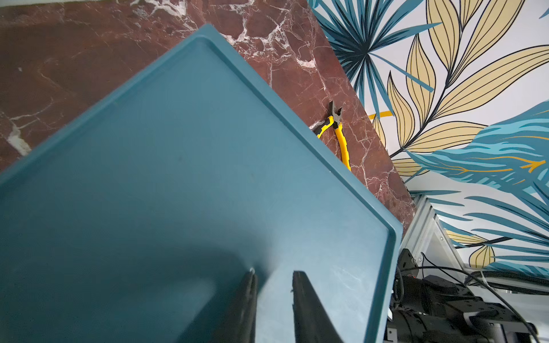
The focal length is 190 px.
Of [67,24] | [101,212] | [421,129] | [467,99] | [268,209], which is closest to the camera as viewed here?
[101,212]

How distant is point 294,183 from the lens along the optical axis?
0.127m

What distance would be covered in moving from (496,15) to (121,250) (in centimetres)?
65.7

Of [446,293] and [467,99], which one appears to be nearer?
[446,293]

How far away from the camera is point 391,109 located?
1.921 ft

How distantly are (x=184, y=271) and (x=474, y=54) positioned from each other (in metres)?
0.642

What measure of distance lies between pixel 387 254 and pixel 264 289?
4.00 inches

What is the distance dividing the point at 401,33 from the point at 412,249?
53.6cm

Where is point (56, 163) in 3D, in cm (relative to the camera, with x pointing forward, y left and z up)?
(8.0, 9.1, 0.3)

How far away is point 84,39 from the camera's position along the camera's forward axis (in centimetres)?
27.3

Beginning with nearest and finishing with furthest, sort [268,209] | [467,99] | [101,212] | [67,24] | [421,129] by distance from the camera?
1. [101,212]
2. [268,209]
3. [67,24]
4. [467,99]
5. [421,129]

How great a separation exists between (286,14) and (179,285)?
1.935 ft

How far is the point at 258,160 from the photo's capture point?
0.120 metres

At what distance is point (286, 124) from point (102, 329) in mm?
128

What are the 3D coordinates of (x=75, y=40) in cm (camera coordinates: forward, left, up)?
(26.8, 27.7, 17.1)

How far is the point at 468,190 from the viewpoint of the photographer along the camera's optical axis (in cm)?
55.1

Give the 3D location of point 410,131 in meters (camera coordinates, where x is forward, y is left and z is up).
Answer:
(0.578, -0.410, 0.111)

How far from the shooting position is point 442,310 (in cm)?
32.2

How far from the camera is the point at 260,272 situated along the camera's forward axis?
10.2 centimetres

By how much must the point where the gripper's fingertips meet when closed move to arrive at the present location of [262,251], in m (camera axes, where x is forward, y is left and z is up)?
(0.010, 0.007, 0.009)

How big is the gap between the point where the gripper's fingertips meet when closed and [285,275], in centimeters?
1.4

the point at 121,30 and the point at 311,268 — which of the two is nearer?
the point at 311,268

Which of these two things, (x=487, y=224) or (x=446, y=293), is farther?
(x=487, y=224)

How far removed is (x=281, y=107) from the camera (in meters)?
0.133

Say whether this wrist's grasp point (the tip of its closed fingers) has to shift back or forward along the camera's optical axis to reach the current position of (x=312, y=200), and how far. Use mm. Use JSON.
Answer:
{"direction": "forward", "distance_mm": 34}

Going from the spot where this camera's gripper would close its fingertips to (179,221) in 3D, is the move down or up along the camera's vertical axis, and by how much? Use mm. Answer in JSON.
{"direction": "up", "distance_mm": 28}

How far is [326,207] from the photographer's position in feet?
0.435
